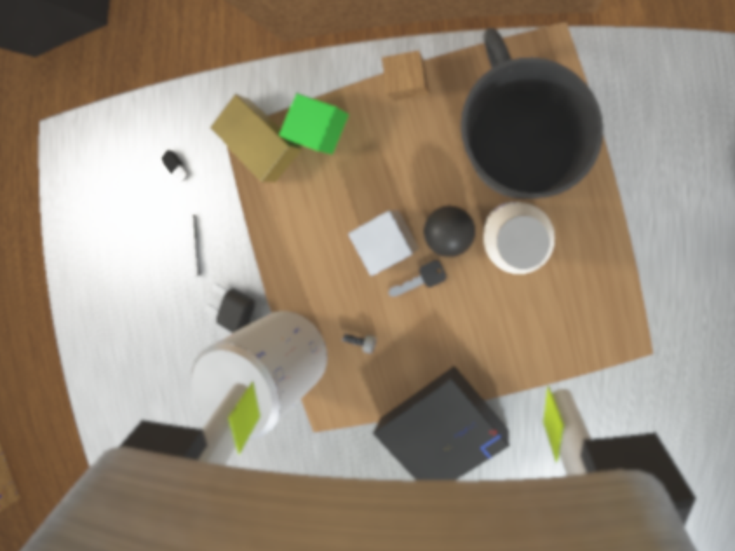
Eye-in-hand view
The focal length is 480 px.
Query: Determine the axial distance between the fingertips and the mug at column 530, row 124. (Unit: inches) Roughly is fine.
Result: 11 in
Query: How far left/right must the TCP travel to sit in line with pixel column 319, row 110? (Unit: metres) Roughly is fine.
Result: left: 0.08 m
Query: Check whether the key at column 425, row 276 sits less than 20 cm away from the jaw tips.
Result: no
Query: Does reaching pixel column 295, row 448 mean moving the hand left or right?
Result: left
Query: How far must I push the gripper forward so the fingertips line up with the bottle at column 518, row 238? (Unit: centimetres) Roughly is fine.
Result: 15 cm
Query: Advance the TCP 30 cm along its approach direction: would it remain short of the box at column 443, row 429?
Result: no
